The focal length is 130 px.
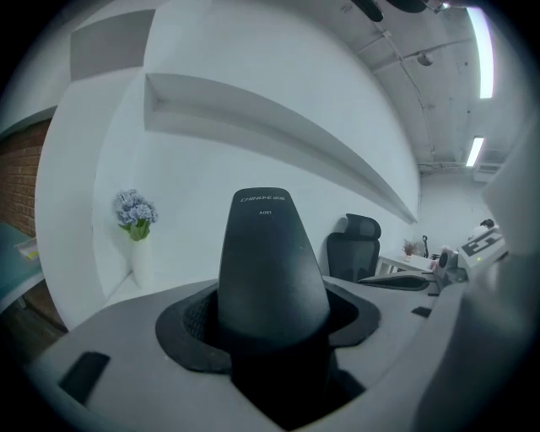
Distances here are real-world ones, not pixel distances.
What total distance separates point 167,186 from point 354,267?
3.709ft

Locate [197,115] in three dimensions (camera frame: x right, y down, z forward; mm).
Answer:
(-303, -408, 395)

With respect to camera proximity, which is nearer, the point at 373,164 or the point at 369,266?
the point at 373,164

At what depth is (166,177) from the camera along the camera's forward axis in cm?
38.7

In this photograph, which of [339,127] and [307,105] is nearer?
[307,105]

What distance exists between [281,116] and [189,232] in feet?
1.963

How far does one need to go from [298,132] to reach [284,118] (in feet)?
0.390

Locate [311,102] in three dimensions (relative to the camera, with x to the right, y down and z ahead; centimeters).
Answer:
(17.2, -48.0, 42.3)

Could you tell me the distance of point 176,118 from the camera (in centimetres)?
36.3

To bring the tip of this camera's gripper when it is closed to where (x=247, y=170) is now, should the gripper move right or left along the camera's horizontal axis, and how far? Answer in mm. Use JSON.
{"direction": "left", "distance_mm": 109}

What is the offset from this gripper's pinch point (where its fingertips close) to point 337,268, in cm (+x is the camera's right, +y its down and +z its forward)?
(42.0, 29.2, 62.0)

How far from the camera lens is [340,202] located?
81.3 centimetres

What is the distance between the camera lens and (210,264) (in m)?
0.495

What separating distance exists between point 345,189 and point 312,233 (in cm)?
41.9

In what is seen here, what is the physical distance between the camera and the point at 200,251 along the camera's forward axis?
0.472 metres

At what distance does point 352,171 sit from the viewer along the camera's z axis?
0.845m

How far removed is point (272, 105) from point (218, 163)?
305 mm

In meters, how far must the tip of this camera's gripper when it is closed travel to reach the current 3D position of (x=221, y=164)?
0.490

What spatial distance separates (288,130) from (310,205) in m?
0.409

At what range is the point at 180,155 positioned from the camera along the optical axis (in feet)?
1.305

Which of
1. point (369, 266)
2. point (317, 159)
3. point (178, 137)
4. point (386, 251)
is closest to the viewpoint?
point (178, 137)

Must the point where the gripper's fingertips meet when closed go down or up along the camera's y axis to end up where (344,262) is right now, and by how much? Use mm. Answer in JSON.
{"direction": "down", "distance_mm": 262}

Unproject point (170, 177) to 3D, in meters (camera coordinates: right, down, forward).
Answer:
(-0.376, -0.141, 0.394)

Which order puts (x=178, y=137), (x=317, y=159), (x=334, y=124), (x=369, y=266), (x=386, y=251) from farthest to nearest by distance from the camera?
(x=386, y=251) > (x=369, y=266) > (x=317, y=159) > (x=334, y=124) > (x=178, y=137)

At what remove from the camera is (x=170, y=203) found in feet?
1.326

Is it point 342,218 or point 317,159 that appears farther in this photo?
point 342,218

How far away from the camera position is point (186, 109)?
37.2 centimetres
